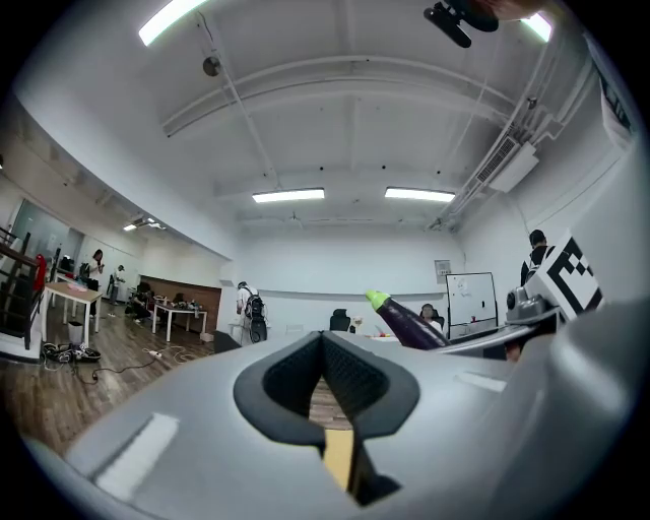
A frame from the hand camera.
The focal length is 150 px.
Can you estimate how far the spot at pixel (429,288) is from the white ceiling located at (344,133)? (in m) The segment joining the white ceiling located at (344,133) and the spot at pixel (429,288) has a length of 3.68 metres.
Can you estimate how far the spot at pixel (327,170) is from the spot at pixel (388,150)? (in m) The segment joining the spot at pixel (388,150) and the spot at pixel (327,170) has a length of 1.13 metres.
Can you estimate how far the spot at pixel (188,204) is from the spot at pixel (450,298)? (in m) The segment joining the spot at pixel (450,298) and the spot at pixel (188,204) has a length of 5.23 metres.
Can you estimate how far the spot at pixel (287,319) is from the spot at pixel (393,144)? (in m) The segment joining the spot at pixel (393,144) and the spot at pixel (287,319) has a length of 4.07 metres.
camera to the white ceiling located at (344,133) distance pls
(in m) In this image, the depth of the white ceiling located at (344,133) is roughly 1.97 metres.
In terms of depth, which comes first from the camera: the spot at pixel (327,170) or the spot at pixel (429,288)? Of the spot at pixel (327,170) and the spot at pixel (429,288), nearest the camera position is the spot at pixel (327,170).
